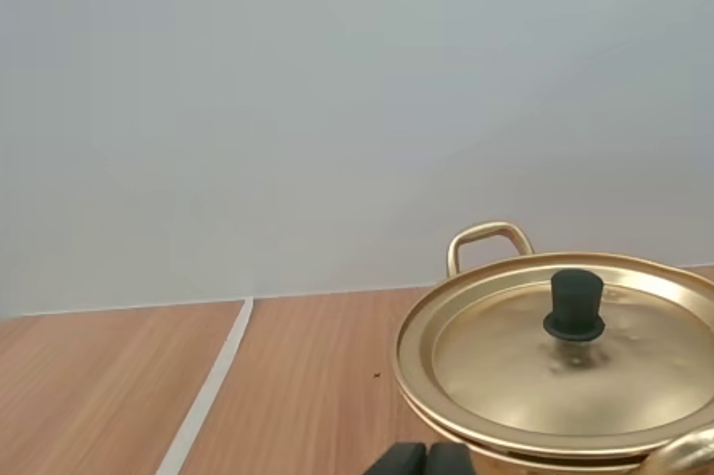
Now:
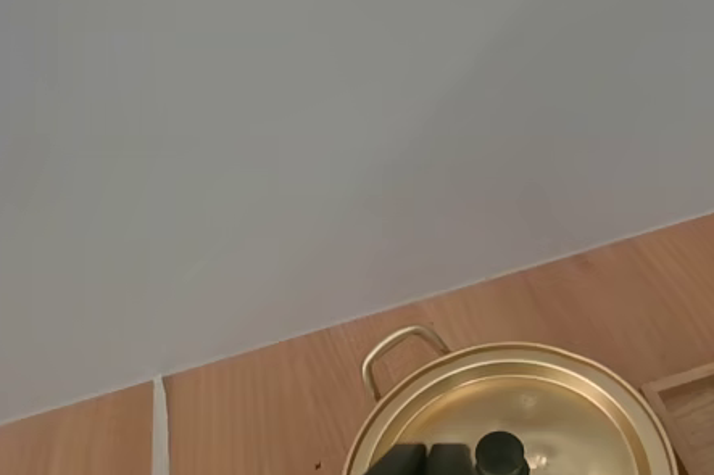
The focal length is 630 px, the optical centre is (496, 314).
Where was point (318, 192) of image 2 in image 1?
[444, 126]
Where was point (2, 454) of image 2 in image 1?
[93, 329]
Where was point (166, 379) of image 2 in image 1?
[257, 300]
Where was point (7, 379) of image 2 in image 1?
[125, 258]
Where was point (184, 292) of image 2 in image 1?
[301, 205]
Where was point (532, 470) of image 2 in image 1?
[607, 329]
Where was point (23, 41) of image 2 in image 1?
out of view
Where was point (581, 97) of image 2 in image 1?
[698, 84]
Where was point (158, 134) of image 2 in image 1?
[329, 30]
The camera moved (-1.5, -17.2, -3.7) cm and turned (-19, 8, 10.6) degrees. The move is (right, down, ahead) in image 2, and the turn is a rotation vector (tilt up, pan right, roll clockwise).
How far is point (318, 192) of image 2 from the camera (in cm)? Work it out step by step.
Same point in image 1: (444, 126)
Lens distortion: small
Corrected for the turn = (444, 126) rotated by (19, -8, -10.6) degrees = (273, -120)
Parallax in y = -120 - 192 = -312 px
Pixels from centre = -120 - 314 = -434 px
Depth = (focal length * move down - pixels from centre * move ahead) / parallax = (630 * (-17.2) - (-434) * (-3.7)) / (-312) = (-10836 - 1605.8) / (-312) = -12441.8 / (-312) = 39.9 cm
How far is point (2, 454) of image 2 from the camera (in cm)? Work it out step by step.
Same point in image 1: (93, 329)
Lens distortion: too large to triangulate
Depth ~ 44.1 cm
